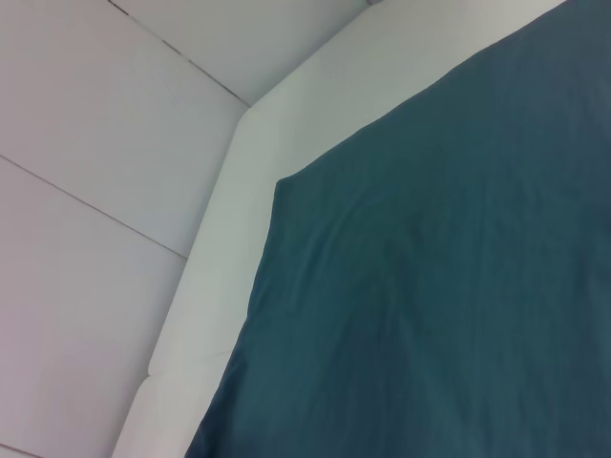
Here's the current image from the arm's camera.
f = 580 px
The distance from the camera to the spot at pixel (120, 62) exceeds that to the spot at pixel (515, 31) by 46.7 centimetres.
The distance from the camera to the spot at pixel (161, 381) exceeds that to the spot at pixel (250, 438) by 25.1 centimetres.
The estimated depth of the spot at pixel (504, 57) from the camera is 58.2 centimetres.
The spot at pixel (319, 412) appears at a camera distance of 52.0 centimetres.
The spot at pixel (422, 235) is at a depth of 53.7 centimetres.
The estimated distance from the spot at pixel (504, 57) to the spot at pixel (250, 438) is 45.8 centimetres.
